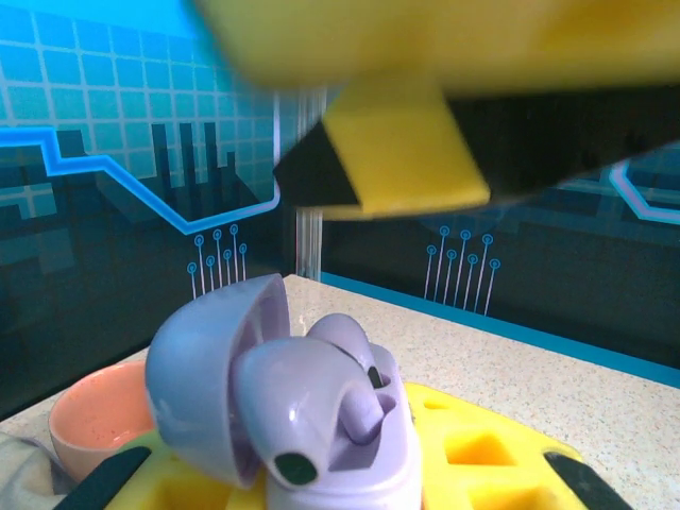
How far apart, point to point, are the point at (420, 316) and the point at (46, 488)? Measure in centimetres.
52.5 centimetres

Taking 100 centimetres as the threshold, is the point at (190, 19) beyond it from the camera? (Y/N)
N

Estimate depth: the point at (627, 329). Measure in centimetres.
60.8 centimetres

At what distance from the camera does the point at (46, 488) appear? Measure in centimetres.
31.7 centimetres

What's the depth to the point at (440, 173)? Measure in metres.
0.121 metres

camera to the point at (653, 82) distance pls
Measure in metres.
0.083 metres

